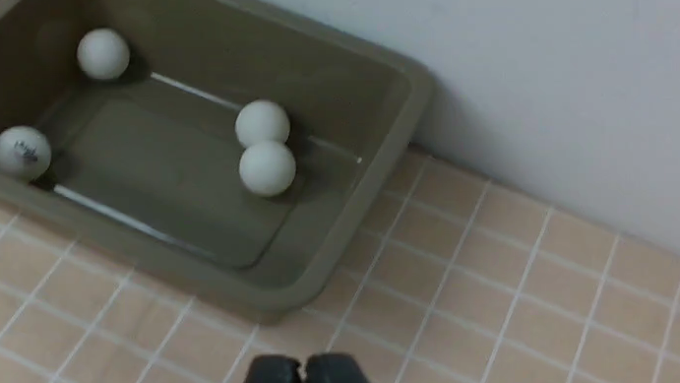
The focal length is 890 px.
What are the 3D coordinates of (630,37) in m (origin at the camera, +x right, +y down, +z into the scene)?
(0.165, -0.088, 0.525)

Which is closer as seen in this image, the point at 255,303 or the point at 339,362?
the point at 339,362

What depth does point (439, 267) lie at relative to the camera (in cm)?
62.0

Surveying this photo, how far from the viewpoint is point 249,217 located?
62.7 centimetres

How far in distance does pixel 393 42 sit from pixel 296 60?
7.1 cm

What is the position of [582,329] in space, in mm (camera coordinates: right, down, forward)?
(158, 90, 599)

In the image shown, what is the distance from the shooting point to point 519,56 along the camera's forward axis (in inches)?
22.59

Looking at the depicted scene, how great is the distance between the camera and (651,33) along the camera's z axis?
0.516 metres

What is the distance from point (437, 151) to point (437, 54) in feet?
0.320

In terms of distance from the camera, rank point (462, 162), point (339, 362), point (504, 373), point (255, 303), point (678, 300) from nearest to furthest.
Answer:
point (339, 362) < point (255, 303) < point (504, 373) < point (678, 300) < point (462, 162)

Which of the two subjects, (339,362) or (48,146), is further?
(48,146)

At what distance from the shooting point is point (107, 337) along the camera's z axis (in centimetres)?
56.8

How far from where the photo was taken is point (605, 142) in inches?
23.42

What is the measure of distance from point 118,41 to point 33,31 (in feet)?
0.210

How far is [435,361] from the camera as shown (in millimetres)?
576

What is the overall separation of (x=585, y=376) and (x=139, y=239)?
0.293 m

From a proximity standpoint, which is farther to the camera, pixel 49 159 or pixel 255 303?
pixel 49 159

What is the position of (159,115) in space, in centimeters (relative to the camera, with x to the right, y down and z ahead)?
(-13.9, -5.9, 68.0)

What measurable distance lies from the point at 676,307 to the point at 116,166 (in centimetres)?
40.0

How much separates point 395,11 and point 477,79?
0.237 ft

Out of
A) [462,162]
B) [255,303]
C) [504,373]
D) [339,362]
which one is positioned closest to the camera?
[339,362]

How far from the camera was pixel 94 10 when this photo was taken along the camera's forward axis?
682 millimetres

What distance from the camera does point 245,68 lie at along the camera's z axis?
66.3 centimetres
